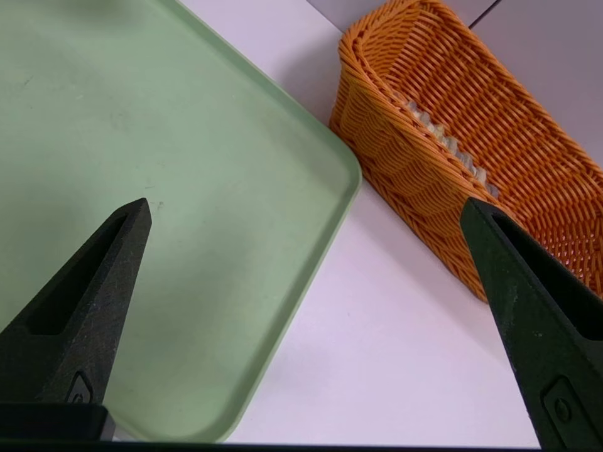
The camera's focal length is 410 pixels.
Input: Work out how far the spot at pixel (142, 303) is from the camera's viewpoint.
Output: 221 mm
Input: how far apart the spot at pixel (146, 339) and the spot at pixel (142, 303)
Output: 20 mm
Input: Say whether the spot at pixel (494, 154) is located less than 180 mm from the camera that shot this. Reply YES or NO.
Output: NO
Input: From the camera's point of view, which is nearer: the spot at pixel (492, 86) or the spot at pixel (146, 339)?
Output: the spot at pixel (146, 339)
